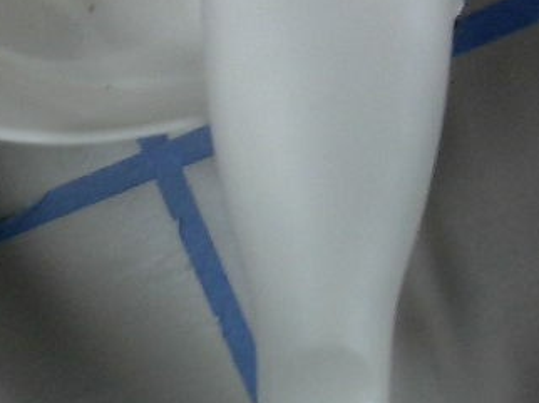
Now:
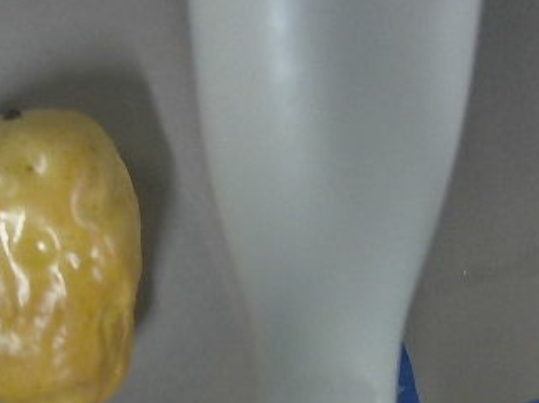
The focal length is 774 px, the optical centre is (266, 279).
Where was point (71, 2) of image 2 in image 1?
out of view
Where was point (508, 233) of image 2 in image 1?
out of view
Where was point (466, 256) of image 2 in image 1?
out of view
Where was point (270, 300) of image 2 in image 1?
moved
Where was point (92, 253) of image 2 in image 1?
out of view
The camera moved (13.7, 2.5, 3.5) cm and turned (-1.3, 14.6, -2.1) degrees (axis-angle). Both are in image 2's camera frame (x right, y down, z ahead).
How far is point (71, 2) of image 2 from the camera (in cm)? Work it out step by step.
Same point in image 1: out of view, so can't triangulate
Depth ≈ 22.3 cm
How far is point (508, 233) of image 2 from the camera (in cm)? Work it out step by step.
Same point in image 1: out of view, so can't triangulate
Depth ≈ 27.1 cm
